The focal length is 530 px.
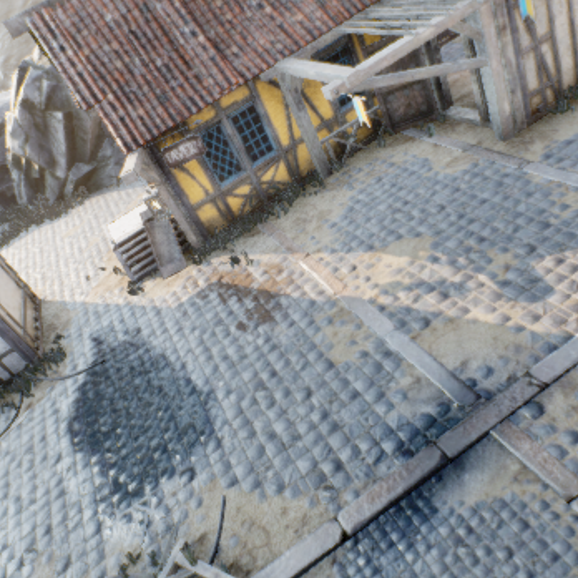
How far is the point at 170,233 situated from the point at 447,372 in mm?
7487

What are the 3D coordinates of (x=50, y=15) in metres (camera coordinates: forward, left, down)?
(10.31, 4.95, -5.66)

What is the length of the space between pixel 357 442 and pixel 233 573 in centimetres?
211

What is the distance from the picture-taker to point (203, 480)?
293 inches

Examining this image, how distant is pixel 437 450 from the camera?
6418 mm

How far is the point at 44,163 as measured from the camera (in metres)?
18.3

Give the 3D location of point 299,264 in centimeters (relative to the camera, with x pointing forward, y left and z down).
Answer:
(1026, -18, -49)

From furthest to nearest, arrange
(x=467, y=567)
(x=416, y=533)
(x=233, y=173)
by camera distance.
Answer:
(x=233, y=173) → (x=416, y=533) → (x=467, y=567)

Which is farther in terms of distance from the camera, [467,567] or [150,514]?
[150,514]

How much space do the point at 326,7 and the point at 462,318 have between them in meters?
7.17

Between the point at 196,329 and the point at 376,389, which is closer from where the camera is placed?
the point at 376,389

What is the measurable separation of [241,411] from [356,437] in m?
1.91

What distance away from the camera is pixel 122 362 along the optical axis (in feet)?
33.4

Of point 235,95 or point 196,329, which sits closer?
point 196,329

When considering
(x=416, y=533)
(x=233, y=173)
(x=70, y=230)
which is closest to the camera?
(x=416, y=533)

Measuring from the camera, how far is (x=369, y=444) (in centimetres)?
688

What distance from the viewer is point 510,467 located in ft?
19.9

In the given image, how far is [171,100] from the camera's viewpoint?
33.9 feet

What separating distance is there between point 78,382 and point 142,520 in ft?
12.6

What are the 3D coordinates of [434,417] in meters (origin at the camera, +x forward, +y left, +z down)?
(6.81, -1.76, 1.56)

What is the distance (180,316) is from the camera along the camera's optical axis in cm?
1057

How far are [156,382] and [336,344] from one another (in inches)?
130

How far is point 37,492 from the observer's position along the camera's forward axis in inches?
335
